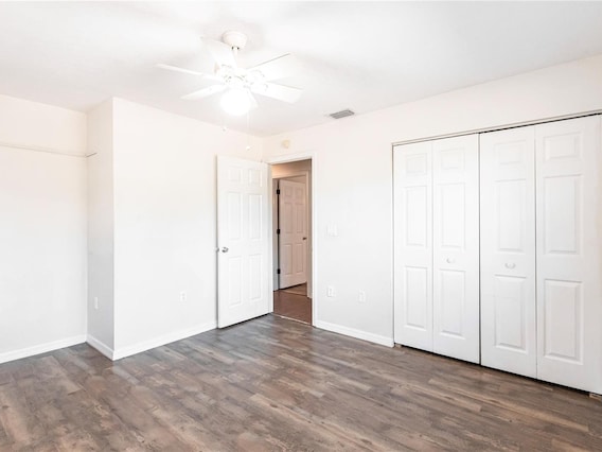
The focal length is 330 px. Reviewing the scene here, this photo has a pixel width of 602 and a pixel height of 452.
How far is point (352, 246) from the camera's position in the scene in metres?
3.64

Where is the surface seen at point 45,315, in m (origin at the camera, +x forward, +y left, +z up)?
(3.26, 2.50, -0.88)

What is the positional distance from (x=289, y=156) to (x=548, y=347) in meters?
3.22

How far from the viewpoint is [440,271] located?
3.05 meters

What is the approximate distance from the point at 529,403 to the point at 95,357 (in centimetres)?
363

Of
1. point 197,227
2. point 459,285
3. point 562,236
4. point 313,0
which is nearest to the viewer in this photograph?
point 313,0

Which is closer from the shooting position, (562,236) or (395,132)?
(562,236)

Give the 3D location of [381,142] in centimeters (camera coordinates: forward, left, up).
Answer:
(340, -83, 86)

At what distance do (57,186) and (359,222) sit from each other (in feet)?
10.1

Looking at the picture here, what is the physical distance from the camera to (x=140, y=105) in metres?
3.26

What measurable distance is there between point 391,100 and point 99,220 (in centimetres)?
309

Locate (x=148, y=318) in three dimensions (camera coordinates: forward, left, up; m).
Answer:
(3.34, 1.53, -0.93)

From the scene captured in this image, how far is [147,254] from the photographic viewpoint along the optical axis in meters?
3.33

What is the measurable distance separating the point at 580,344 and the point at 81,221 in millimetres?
4559

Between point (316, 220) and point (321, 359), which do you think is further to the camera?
point (316, 220)

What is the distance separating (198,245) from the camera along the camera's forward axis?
378 centimetres

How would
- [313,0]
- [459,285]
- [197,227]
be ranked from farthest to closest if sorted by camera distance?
[197,227], [459,285], [313,0]

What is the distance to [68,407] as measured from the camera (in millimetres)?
2301

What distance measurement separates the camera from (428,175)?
10.2 feet

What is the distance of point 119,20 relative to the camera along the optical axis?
1902 mm

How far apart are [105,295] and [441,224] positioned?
10.7 feet

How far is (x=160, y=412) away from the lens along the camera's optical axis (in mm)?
2232
